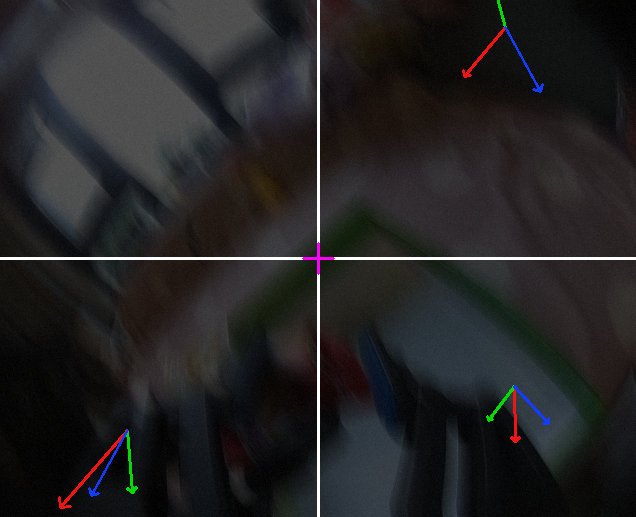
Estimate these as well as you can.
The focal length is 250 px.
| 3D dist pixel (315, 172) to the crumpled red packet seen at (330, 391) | 21.3 inches |
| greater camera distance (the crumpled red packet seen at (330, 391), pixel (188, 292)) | pixel (188, 292) |
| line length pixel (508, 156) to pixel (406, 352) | 12.4 inches |
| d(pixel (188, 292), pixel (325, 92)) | 25.9 inches |
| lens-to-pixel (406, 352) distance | 7.8 inches |
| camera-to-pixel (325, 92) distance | 17.0 inches |
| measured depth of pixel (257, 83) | 38.9 inches |
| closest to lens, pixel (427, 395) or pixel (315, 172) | pixel (427, 395) |
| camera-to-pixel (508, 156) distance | 9.7 inches |
